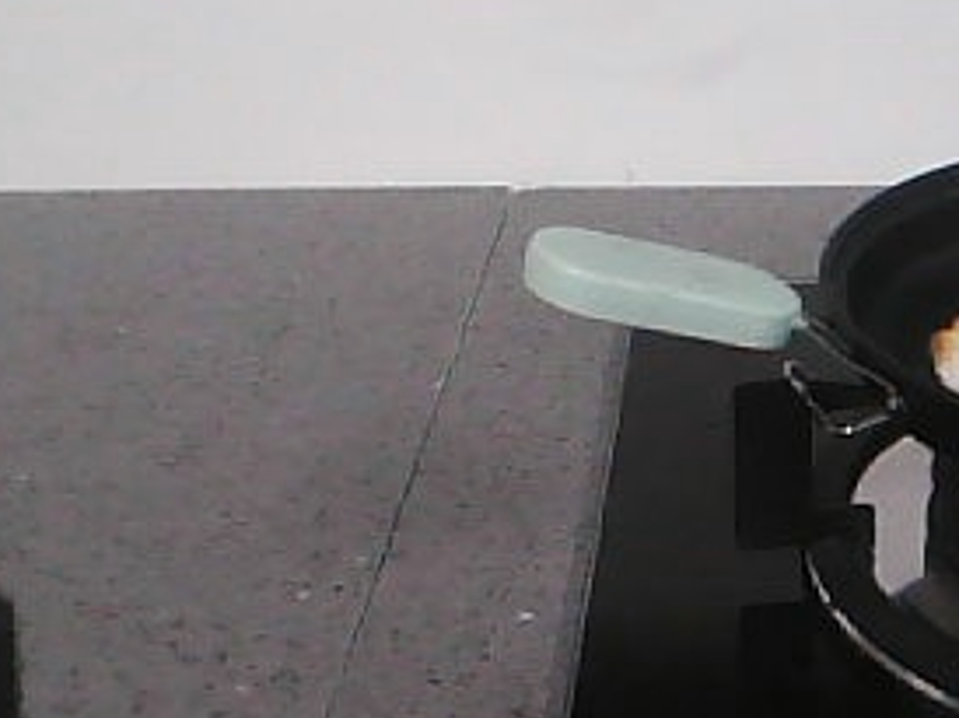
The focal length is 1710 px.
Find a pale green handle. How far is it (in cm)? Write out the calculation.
Location: (596, 274)
Edge pixels: (527, 261), (801, 316)
Size in the image = √((801 - 527)² + (316 - 261)²) = 279 px
Actual size ≈ 6.4 cm
Distance from the camera = focal length · actual size / size in the image = 1710 · 6.4 / 279 = 39.2 cm
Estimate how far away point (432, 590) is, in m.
0.474
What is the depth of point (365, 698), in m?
0.432
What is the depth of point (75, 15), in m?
0.701
